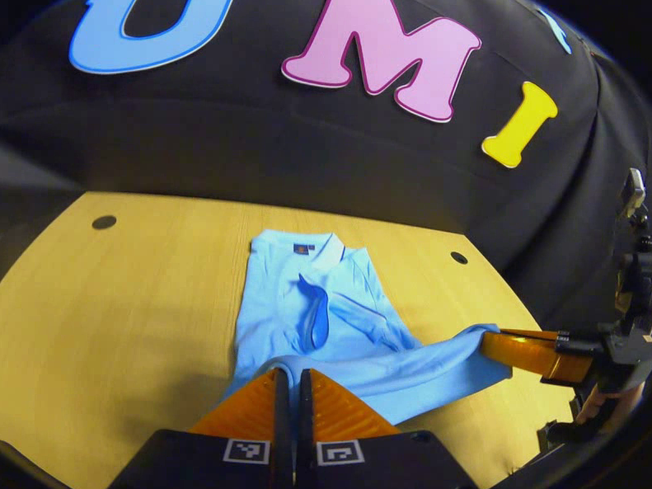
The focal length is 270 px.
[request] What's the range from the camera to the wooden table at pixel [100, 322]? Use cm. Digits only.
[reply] 23.0
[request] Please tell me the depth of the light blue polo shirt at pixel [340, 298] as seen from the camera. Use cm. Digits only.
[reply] 37.4
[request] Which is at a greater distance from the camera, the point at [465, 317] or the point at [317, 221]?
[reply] point at [317, 221]
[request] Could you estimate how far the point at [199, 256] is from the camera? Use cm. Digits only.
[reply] 39.0
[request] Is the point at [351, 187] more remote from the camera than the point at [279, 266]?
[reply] Yes
